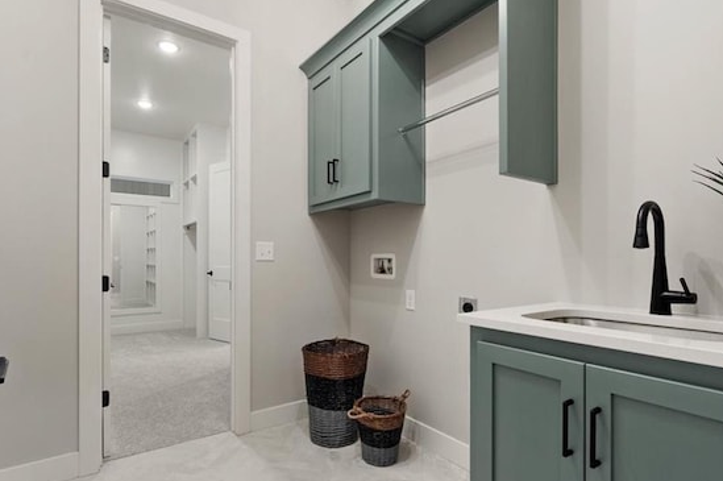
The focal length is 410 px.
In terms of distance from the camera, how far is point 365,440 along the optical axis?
82.0 inches

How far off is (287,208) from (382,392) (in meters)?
1.34

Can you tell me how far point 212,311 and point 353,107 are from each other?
4015 mm

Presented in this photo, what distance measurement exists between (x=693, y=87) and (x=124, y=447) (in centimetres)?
305

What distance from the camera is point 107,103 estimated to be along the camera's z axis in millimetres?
2166

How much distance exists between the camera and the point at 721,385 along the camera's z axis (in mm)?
841

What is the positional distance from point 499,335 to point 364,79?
64.0 inches

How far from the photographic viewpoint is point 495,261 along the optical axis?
1968 mm

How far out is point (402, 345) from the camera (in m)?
2.49

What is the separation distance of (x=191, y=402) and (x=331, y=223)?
5.56 ft

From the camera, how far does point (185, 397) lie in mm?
3121

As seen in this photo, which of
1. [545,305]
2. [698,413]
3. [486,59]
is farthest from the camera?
[486,59]

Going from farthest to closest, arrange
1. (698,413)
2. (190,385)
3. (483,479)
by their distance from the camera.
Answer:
(190,385)
(483,479)
(698,413)

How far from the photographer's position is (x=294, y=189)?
2.77 meters

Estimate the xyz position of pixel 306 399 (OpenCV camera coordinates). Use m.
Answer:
(-0.37, 1.07, 2.73)

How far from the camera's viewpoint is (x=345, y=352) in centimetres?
240

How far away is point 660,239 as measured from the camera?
4.29 ft

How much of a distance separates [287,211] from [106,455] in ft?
5.56

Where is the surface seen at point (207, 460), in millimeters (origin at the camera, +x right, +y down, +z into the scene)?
(-814, 1162, 2126)

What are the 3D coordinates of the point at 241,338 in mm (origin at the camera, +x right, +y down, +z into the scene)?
(-733, 597, 2491)

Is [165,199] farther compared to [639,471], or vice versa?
[165,199]

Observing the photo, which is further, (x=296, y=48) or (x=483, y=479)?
(x=296, y=48)

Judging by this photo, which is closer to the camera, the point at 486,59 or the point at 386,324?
the point at 486,59
